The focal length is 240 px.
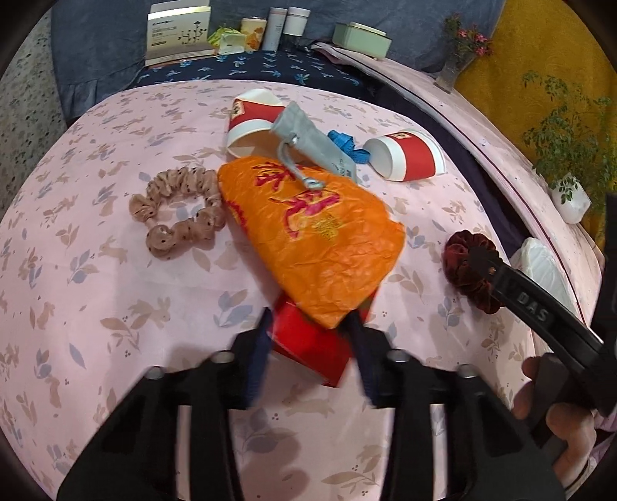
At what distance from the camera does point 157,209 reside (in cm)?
14.8

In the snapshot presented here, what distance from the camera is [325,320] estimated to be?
9.8 cm

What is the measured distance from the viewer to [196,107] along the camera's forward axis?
0.241 metres

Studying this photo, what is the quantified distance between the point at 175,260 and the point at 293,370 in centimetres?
9.9

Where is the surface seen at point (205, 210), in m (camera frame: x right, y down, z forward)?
(-0.068, -0.026, 0.143)

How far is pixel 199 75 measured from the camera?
0.384 metres

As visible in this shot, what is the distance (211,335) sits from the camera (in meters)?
0.119

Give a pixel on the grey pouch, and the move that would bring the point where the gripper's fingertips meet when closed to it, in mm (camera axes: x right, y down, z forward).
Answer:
(312, 142), offset (3, -115, 35)

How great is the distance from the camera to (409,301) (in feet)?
0.528

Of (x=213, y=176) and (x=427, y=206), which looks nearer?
(x=213, y=176)

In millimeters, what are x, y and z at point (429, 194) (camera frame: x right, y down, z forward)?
(141, -66, 247)

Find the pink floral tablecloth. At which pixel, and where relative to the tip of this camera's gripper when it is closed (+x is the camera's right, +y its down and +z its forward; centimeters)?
(116, 308), offset (-11.9, 0.1, -2.3)

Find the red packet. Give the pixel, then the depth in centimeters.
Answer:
(308, 346), 10.0 centimeters

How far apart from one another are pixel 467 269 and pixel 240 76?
1.831 feet

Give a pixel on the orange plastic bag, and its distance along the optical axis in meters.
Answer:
(312, 235), 0.107 meters

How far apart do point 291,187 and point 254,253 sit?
54 mm

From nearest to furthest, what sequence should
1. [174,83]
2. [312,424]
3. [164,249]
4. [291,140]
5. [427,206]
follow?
[312,424] → [164,249] → [291,140] → [427,206] → [174,83]

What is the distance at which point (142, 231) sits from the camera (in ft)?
0.456

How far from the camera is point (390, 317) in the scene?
0.150 m

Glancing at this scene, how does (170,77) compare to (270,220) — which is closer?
(270,220)

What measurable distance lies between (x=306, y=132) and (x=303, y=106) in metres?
0.158
